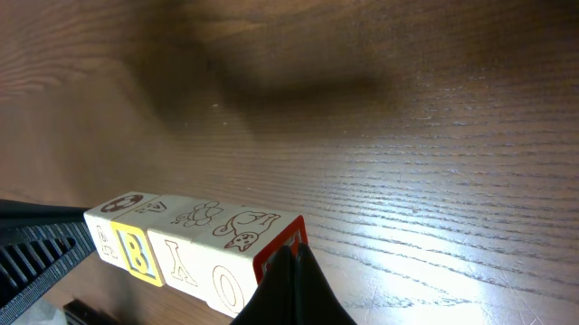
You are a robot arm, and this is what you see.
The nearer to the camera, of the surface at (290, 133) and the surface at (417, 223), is the surface at (417, 223).
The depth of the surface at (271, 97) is 214 millimetres.
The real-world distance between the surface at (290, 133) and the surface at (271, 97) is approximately 30 millimetres.
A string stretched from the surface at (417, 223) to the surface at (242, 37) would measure 176 millimetres.
